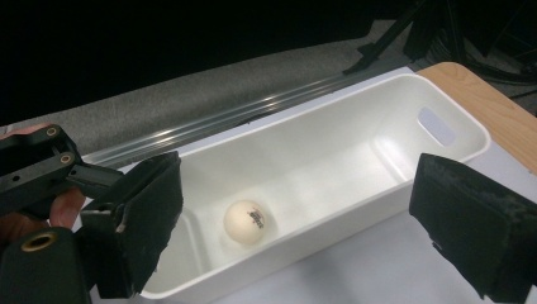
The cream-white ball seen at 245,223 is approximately 0.039 metres in width.
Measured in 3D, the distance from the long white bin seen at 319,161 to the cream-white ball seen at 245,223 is 0.110 metres.
